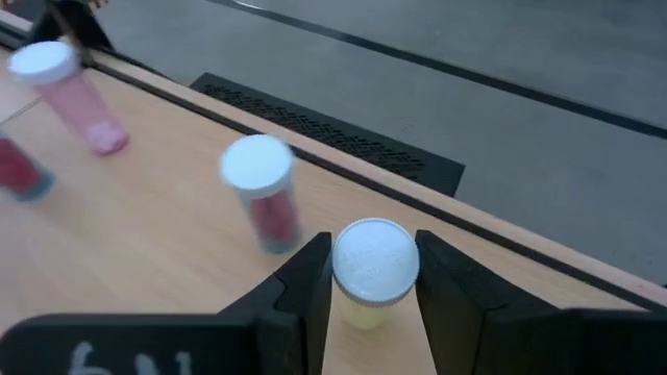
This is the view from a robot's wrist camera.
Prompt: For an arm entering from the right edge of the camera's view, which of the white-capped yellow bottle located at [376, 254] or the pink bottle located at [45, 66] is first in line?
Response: The white-capped yellow bottle

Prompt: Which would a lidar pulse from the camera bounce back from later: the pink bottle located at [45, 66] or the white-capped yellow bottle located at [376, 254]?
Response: The pink bottle

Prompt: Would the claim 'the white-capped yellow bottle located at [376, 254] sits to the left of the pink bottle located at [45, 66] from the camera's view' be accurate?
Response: No

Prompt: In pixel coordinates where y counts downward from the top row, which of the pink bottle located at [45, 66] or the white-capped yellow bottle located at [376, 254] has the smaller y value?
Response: The pink bottle

